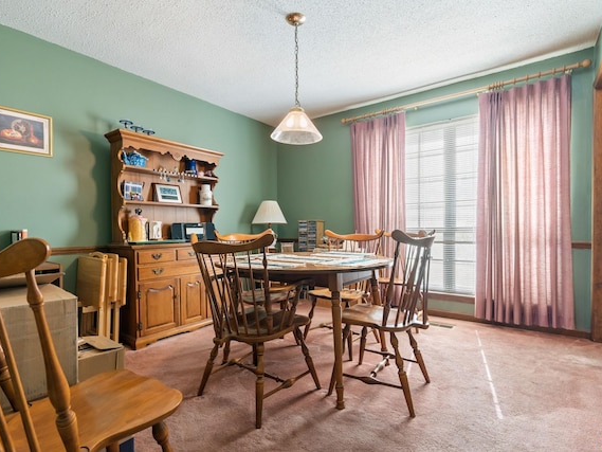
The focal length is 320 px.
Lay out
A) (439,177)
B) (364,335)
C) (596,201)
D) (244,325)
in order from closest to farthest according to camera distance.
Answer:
(244,325)
(364,335)
(596,201)
(439,177)

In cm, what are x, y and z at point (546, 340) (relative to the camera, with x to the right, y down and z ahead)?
(216, 100, 280)

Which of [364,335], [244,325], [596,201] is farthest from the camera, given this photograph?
[596,201]

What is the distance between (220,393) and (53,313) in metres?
1.17

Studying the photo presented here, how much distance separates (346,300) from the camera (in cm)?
277

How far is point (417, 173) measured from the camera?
378 centimetres

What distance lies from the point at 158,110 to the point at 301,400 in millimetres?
3176

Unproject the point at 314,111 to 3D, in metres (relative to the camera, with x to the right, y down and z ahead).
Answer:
(0.19, -1.58, 4.47)

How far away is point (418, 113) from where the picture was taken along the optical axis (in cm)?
377

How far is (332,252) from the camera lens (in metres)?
2.82

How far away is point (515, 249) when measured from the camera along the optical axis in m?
3.07

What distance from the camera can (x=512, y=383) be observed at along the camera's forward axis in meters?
2.03

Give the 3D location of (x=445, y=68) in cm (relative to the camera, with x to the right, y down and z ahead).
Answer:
(146, -158, 322)

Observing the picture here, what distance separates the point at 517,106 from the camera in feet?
10.1

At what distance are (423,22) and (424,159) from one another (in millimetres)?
1564

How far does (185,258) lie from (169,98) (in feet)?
5.91

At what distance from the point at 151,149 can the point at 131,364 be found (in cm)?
194

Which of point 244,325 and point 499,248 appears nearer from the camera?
point 244,325

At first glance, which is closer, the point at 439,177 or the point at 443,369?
the point at 443,369

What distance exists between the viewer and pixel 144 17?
2422mm

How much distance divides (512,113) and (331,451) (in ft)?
10.8

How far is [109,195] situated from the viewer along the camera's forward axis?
10.3 ft

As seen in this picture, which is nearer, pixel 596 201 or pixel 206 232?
pixel 596 201
